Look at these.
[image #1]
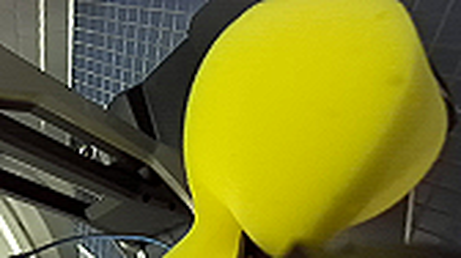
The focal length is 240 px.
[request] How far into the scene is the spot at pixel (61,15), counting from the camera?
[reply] 95.1 centimeters
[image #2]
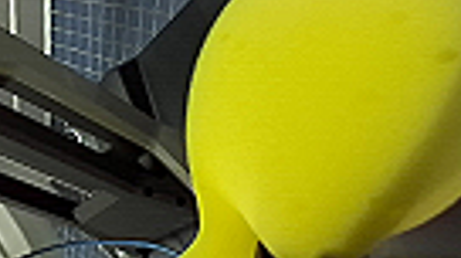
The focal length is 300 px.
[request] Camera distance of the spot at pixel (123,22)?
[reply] 83.3 centimeters
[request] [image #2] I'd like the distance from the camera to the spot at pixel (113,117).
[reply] 24.7 centimeters
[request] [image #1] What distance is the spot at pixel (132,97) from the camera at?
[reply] 51.0 centimeters
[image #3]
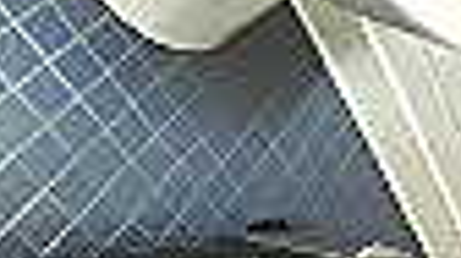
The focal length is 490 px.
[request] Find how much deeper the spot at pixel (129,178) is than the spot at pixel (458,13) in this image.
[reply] 27.1 centimeters
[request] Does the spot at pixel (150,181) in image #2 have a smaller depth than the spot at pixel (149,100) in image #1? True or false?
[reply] True
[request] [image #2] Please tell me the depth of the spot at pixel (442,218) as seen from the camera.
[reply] 26.2 centimeters
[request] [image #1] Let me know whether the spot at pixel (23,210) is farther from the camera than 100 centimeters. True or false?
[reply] False
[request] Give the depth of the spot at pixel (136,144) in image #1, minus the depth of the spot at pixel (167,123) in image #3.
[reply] -44.2 centimeters
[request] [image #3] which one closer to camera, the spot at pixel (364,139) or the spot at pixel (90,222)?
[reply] The spot at pixel (90,222)
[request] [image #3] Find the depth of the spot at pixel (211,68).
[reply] 76.3 centimeters
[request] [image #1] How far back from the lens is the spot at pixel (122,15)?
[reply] 83.0 centimeters
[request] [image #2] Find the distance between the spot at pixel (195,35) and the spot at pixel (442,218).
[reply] 38.2 centimeters
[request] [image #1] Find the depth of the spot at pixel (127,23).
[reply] 82.3 centimeters
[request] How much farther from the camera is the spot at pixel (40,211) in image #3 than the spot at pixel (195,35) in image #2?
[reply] 12.2 centimeters
